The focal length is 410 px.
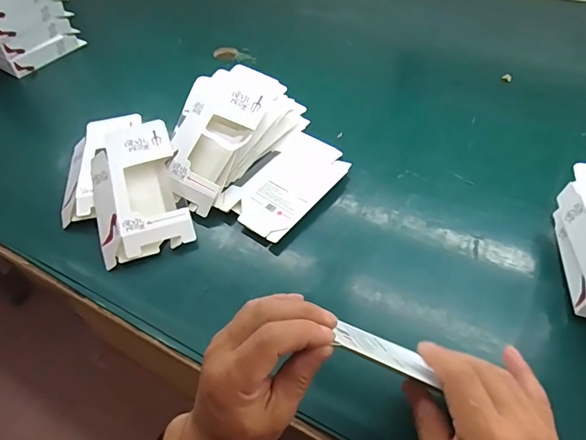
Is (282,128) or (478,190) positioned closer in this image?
(478,190)

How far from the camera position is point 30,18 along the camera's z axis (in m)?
0.889

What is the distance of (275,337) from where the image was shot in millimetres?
260

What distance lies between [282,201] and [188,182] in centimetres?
14.5

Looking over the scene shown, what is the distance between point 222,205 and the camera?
60.9 centimetres

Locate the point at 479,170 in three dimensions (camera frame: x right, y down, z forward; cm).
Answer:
(29.5, -7.8, 65.4)

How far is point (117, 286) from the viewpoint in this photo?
0.560m

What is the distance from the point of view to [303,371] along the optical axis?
28.1cm

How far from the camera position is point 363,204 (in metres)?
0.616

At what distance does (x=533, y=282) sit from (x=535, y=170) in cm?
20.9

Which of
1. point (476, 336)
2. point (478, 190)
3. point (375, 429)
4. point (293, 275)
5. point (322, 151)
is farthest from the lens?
point (322, 151)

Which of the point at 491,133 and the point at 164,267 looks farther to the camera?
the point at 491,133

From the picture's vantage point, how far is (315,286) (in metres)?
0.531

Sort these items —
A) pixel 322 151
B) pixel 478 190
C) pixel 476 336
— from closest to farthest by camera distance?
pixel 476 336 < pixel 478 190 < pixel 322 151

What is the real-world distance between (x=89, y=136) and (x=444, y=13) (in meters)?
1.060

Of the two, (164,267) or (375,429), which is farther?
(164,267)

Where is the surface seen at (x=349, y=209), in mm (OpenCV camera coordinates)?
(84, -16, 610)

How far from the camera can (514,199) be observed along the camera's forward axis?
0.604 metres

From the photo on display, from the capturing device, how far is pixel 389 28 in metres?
1.234

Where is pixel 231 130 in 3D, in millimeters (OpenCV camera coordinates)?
(-94, -137, 632)

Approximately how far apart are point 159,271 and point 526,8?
1.239m

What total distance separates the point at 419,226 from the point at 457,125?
260 mm

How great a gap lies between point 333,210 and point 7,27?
0.782m
